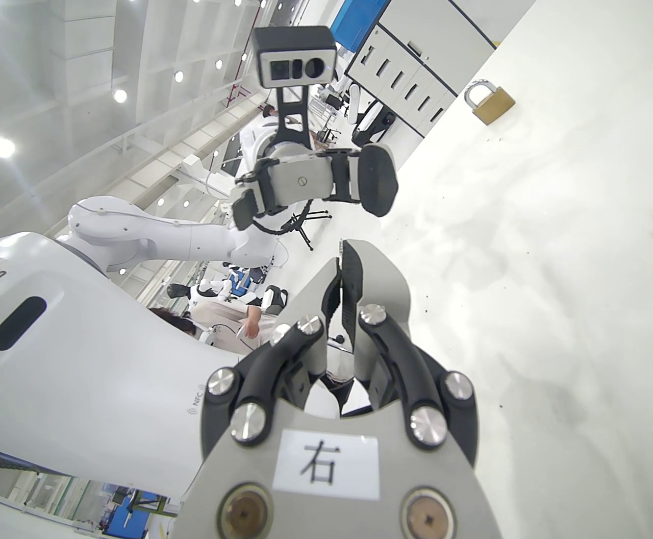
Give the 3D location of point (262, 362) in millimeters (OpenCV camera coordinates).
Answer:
(-20, 31, 72)

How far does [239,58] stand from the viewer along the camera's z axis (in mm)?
4993

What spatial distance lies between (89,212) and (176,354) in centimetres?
27.9

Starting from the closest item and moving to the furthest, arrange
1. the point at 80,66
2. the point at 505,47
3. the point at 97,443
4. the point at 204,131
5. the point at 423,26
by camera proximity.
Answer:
1. the point at 97,443
2. the point at 505,47
3. the point at 423,26
4. the point at 80,66
5. the point at 204,131

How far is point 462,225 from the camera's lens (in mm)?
298

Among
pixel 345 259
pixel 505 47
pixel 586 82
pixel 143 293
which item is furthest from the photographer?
pixel 143 293

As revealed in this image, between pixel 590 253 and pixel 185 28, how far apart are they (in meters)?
5.325

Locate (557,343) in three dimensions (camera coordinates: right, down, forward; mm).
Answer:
(156, 58, 160)

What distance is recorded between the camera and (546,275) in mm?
187

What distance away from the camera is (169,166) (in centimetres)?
432.4

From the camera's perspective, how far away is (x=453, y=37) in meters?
1.854

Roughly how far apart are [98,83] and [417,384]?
459.1 cm

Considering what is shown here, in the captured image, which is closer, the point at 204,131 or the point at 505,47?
the point at 505,47

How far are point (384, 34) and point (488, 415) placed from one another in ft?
8.751

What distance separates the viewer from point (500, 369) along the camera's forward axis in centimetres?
18.7

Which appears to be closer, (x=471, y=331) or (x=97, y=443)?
(x=471, y=331)

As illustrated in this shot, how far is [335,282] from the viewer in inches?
4.46

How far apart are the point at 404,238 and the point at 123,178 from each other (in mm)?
5189

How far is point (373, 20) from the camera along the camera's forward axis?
189.4cm

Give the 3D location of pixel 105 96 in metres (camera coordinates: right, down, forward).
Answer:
(-2.986, -2.152, 2.960)

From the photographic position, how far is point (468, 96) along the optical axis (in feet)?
1.123

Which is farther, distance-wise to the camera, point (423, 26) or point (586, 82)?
point (423, 26)

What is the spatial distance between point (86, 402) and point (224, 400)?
0.340 metres
